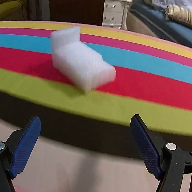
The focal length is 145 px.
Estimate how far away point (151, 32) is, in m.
1.23
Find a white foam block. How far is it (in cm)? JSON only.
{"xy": [81, 63], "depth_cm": 19.3}
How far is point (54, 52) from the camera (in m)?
0.21
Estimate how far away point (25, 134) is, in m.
0.09
